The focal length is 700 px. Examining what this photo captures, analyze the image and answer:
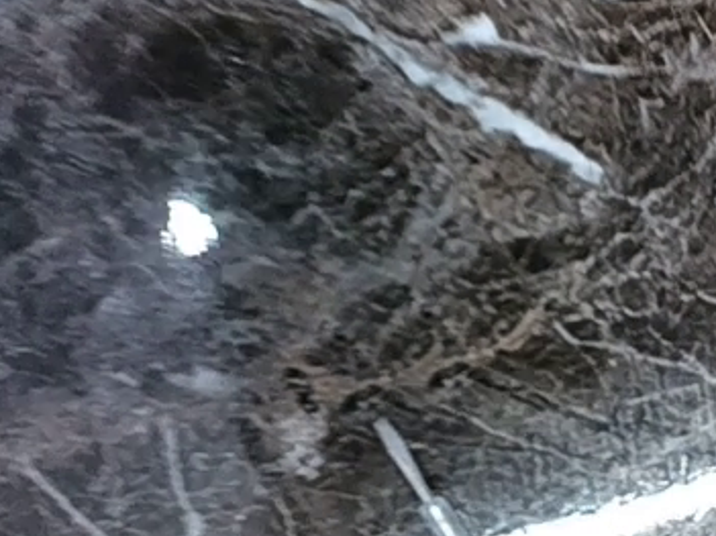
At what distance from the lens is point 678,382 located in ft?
0.487

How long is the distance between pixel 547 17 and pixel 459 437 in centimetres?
9.6

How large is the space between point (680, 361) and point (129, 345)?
0.128 meters

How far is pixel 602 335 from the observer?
14.9 centimetres

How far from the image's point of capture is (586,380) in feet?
0.494

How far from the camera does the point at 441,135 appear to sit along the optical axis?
14.8 cm

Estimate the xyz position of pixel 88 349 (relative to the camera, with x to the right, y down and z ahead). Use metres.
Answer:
(-0.065, 0.020, 0.161)

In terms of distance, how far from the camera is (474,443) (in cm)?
15.4

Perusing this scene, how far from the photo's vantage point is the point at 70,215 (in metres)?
0.158

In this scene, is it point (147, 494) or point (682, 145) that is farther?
point (147, 494)

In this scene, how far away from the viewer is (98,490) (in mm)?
165

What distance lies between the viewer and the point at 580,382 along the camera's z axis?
0.494ft

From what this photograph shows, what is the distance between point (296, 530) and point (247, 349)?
0.150ft

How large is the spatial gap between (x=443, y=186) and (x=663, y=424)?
7.6cm

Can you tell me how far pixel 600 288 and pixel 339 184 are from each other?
6.2cm

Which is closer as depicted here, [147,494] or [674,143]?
[674,143]

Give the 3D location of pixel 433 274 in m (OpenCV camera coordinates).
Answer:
(0.016, 0.001, 0.151)

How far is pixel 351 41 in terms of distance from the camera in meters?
0.148

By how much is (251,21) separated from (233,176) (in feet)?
0.115

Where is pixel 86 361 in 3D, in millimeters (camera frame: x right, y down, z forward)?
(-66, 23, 161)
